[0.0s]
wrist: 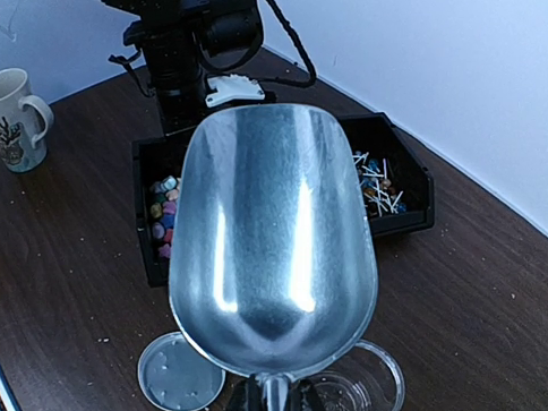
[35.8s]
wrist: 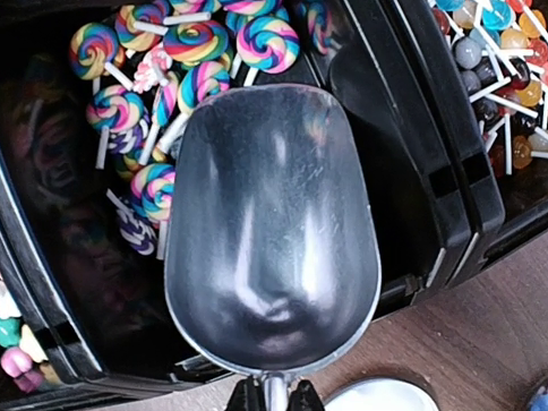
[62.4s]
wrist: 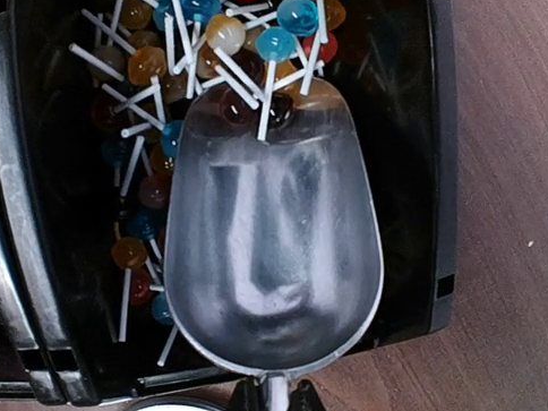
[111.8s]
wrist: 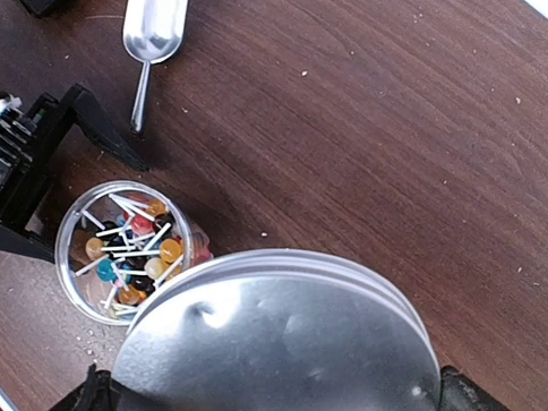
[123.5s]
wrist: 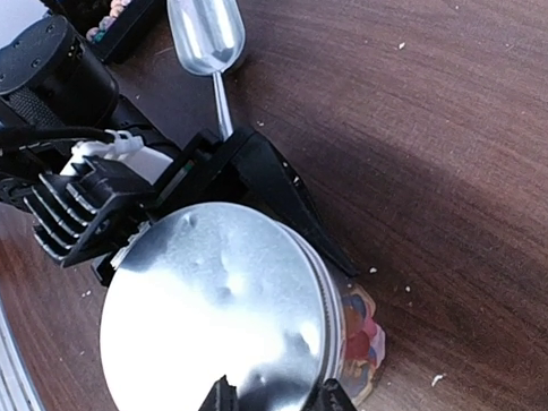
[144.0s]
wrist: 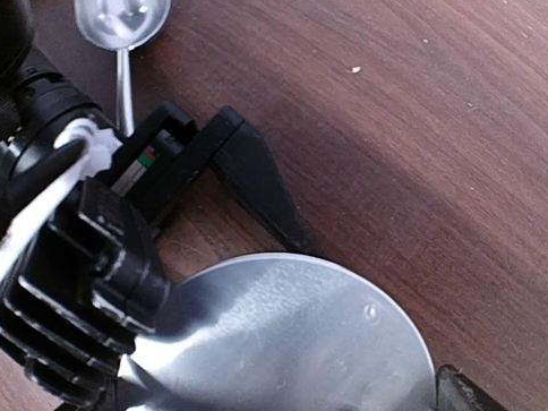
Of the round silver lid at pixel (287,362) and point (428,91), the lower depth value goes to the round silver lid at pixel (287,362).
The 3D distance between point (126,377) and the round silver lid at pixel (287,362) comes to 4.4 centimetres.
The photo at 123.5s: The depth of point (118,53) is 37.3 centimetres.
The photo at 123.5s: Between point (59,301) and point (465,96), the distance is 36.3 centimetres.
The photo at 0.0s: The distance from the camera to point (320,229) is 12.3 centimetres.
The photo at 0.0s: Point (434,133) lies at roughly 63.8 centimetres from the camera.
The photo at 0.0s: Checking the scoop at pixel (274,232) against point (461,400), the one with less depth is the scoop at pixel (274,232).
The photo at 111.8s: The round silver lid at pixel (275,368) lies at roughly 7.8 centimetres from the camera.
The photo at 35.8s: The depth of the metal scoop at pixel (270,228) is 10.4 centimetres.
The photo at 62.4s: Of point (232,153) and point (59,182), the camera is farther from point (232,153).
